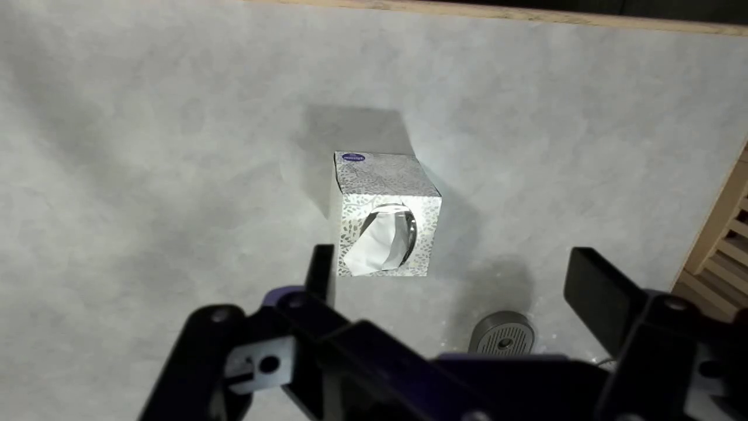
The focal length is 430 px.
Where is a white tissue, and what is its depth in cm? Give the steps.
Position in the image: (375, 255)
Endpoints: (360, 275), (404, 218)
Size in pixels = sqrt((404 - 360)**2 + (275 - 218)**2) = 72 px
Actual size ~ 8.0 cm
Distance from the camera = focal length * actual size / size in pixels = 430 * 8.0 / 72 = 47.8 cm
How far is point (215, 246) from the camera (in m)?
0.614
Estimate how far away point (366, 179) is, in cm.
49.7
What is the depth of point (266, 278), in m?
0.652
